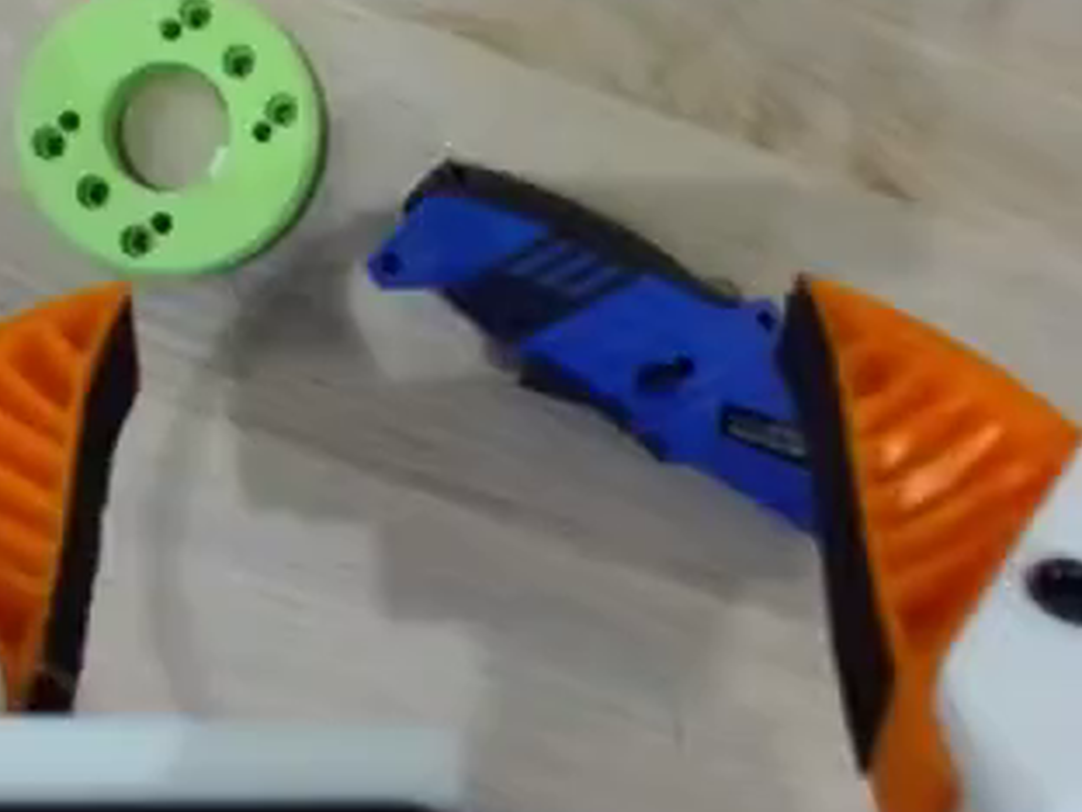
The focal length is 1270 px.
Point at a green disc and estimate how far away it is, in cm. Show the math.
Location: (157, 26)
Edge pixels: (62, 22), (275, 235)
Size in pixels = sqrt((275 - 62)^2 + (235 - 22)^2) = 301 px
Actual size: about 8.9 cm
Depth = focal length * actual size / size in pixels = 1270 * 8.9 / 301 = 37.6 cm
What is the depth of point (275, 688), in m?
0.393
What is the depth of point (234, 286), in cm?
39.4
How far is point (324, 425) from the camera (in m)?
0.395
